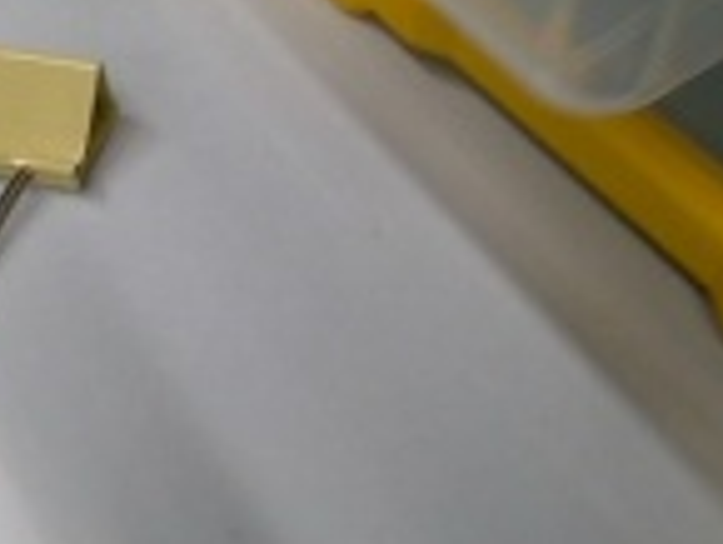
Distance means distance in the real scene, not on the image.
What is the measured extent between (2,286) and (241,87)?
0.07 meters

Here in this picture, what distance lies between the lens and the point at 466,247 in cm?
23.1

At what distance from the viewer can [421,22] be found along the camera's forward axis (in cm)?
24.5

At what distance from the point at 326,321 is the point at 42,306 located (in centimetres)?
5.9

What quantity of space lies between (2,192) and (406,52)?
10.0 centimetres

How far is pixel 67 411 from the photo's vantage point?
0.676 ft

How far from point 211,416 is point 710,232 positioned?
0.10 metres

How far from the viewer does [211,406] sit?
0.21 metres

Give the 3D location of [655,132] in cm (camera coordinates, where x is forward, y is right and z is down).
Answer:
(21.5, 5.4, -2.6)

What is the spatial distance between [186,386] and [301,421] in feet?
0.08

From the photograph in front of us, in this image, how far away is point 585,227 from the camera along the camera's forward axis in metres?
0.23

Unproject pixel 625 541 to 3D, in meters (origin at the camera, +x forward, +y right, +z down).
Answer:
(0.196, 0.045, 0.047)

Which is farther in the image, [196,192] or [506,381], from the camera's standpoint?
[196,192]

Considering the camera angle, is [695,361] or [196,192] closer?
[695,361]

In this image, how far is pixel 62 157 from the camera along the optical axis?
227 mm

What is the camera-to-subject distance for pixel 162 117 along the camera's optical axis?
250 mm

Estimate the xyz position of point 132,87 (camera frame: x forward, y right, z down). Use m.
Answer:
(0.255, -0.055, -0.044)

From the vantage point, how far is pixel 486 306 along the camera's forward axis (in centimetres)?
22.3

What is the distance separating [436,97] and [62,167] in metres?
0.09

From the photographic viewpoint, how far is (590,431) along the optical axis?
0.683 feet
